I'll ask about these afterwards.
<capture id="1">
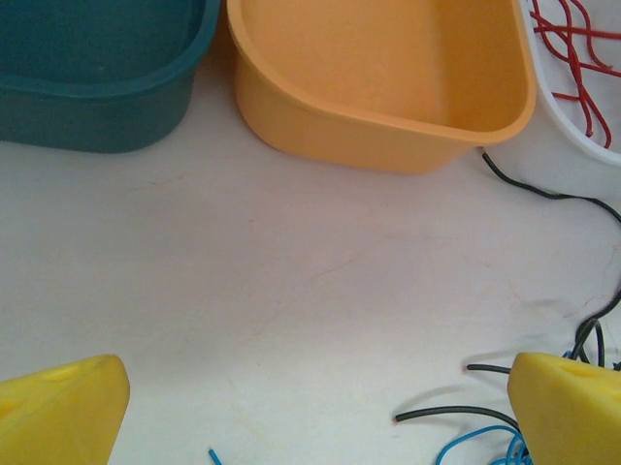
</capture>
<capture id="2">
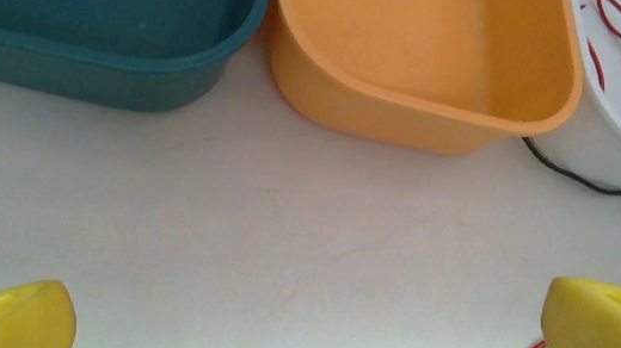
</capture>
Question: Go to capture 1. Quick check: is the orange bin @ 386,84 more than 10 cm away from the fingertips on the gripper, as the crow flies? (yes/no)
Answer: Yes

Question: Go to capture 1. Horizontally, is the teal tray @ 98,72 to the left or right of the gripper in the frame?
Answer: left

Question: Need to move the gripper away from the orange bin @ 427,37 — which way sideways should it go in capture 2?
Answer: left

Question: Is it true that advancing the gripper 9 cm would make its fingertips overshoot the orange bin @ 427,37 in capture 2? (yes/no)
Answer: No

